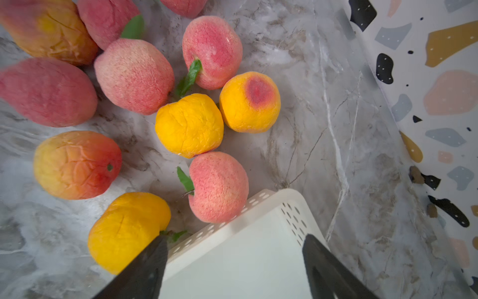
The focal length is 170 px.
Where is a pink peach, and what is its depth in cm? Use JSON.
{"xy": [218, 186], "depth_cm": 16.2}
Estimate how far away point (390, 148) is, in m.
0.275
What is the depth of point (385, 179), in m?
0.270
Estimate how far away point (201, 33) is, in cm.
16.8
